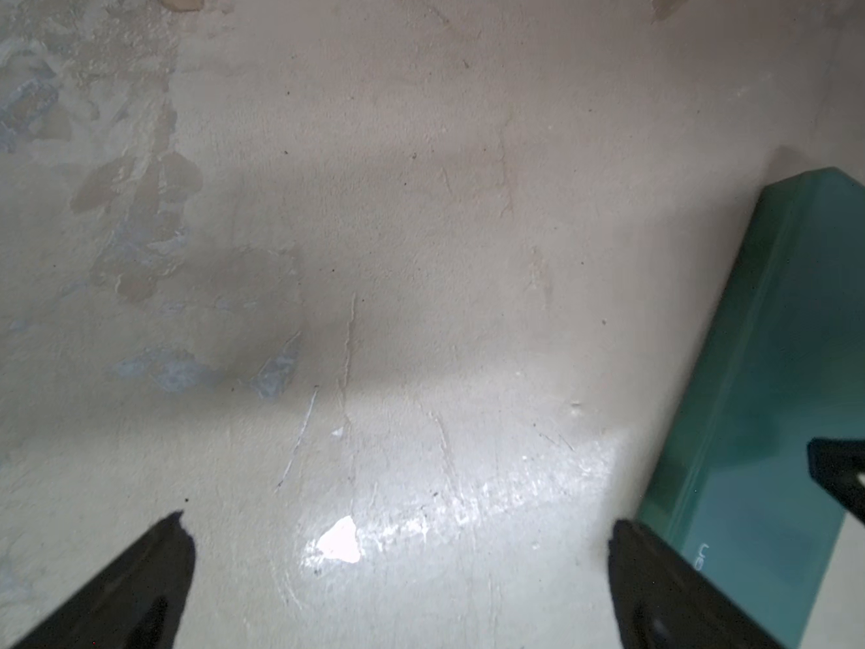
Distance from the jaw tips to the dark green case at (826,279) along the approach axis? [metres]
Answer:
0.11
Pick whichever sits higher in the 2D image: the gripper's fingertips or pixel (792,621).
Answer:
the gripper's fingertips
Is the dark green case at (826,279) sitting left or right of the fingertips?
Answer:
right
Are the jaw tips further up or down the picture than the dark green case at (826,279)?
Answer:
down
